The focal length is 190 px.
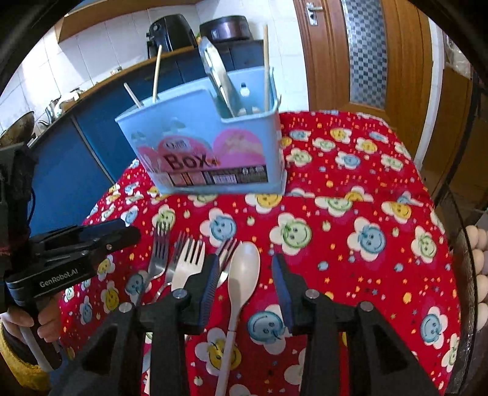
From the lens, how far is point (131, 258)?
0.198 metres

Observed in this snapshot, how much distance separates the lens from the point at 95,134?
16.79 inches

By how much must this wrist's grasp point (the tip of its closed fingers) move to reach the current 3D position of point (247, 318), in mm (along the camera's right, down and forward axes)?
(1, 48, 3)

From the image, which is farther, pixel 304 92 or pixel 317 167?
pixel 304 92

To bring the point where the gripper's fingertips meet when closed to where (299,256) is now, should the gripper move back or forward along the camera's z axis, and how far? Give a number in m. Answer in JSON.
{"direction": "forward", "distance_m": 0.028}

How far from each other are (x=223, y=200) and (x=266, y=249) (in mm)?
76

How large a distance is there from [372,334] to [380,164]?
250mm

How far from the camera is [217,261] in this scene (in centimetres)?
11.2

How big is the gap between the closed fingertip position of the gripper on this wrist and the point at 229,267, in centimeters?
4.1

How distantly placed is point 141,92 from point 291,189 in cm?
65.5

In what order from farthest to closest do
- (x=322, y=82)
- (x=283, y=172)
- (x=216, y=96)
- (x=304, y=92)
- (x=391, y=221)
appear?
(x=304, y=92), (x=322, y=82), (x=283, y=172), (x=216, y=96), (x=391, y=221)

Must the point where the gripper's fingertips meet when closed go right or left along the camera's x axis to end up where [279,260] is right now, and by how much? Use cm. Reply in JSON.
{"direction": "right", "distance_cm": 2.0}

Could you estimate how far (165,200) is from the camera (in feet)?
0.763

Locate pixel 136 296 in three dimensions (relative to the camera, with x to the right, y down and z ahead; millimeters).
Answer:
(-115, 90, 160)

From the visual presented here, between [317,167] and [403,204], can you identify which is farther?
[317,167]

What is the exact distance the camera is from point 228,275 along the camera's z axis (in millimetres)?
156

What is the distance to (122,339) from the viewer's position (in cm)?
4.6

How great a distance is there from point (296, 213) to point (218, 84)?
16.2cm

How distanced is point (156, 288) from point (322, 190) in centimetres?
21.7

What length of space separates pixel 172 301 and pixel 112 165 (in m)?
0.660

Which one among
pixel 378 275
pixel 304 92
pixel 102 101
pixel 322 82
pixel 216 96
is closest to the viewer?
pixel 378 275

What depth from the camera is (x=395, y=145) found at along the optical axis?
8.90 inches

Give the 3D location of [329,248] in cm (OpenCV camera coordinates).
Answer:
(7.5, 3.3, 15.2)

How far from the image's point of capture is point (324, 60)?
0.811m

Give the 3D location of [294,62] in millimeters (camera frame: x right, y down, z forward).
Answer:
(336, -1021, 946)

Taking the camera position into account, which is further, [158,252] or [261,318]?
[158,252]

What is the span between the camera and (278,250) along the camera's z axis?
16.5 centimetres
